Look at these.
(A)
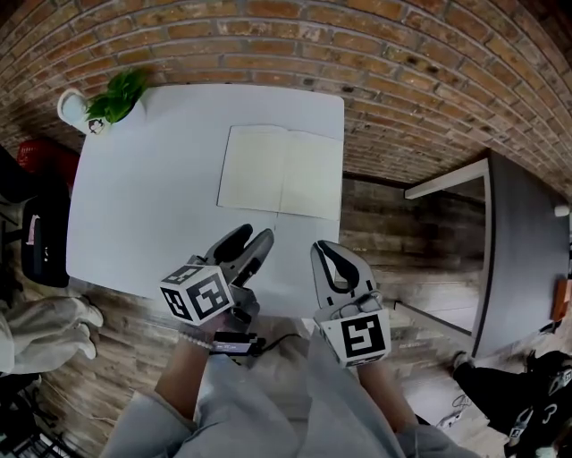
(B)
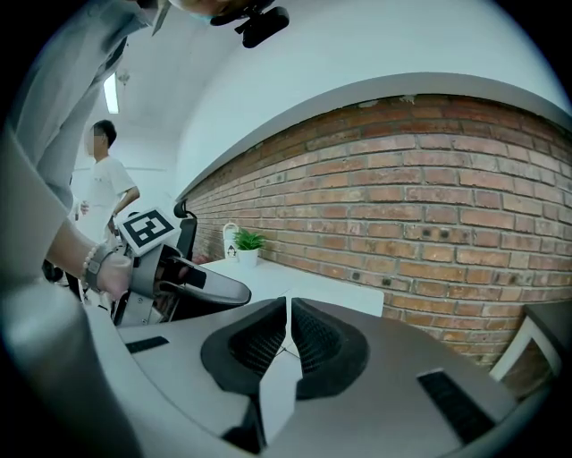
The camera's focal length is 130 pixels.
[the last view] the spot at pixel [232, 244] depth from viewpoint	72.3 cm
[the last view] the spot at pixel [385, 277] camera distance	40.0 cm
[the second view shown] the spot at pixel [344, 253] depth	49.7 cm
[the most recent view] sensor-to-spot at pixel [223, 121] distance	82.0 cm
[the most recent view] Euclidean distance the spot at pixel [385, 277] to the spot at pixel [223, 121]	136.9 cm
